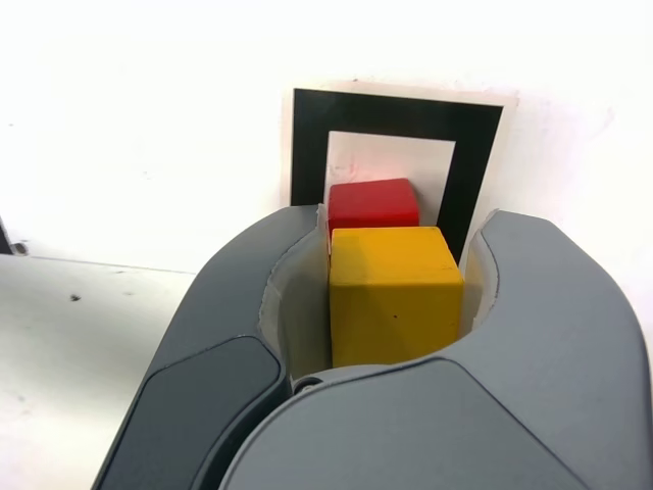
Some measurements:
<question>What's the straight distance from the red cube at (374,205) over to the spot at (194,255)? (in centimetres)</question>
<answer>11.6 cm</answer>
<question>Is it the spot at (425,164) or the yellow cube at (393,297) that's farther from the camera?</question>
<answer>the spot at (425,164)</answer>
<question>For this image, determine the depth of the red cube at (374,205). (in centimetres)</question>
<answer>17.9 cm</answer>
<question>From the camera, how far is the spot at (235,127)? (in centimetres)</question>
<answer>19.5 cm</answer>
